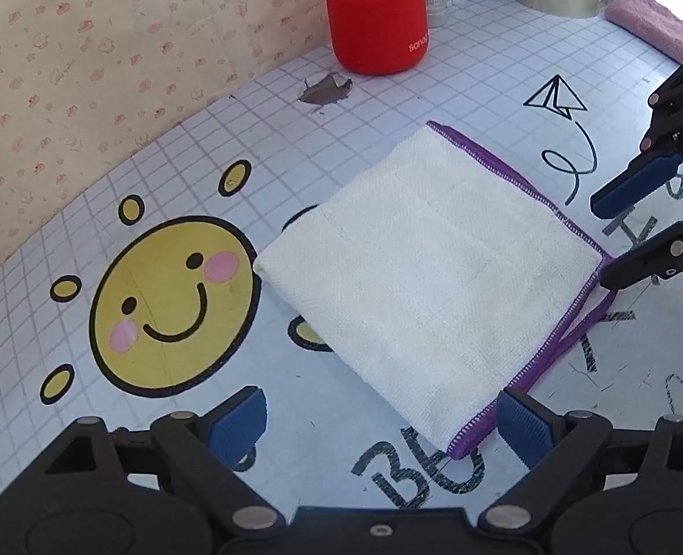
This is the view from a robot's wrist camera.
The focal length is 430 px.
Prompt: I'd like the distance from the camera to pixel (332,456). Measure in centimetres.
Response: Depth: 18.0 cm.

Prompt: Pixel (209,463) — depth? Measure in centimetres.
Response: Close to 7.6 cm.

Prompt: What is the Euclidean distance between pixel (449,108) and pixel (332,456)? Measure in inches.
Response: I'd say 9.6 in.

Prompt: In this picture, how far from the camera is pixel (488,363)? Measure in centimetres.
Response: The camera is 17.5 cm from pixel (488,363).

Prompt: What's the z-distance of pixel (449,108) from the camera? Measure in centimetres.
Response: Somewhere near 28.8 cm.

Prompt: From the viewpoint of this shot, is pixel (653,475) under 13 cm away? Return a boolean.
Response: True

